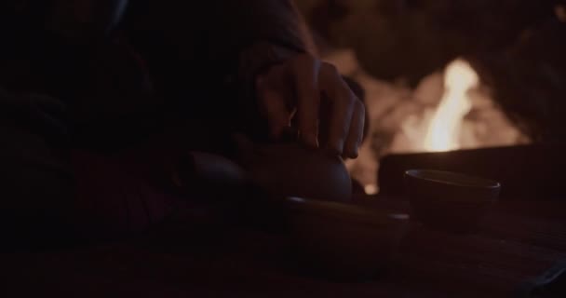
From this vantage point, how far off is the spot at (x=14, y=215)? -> approx. 31.6 in
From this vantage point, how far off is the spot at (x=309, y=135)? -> approx. 32.5 in
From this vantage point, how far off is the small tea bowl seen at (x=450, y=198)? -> approx. 34.2 in
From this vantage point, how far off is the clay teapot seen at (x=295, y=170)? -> approx. 31.8 in
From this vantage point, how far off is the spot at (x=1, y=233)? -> approx. 31.1 in
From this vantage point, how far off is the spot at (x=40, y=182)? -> approx. 32.7 in
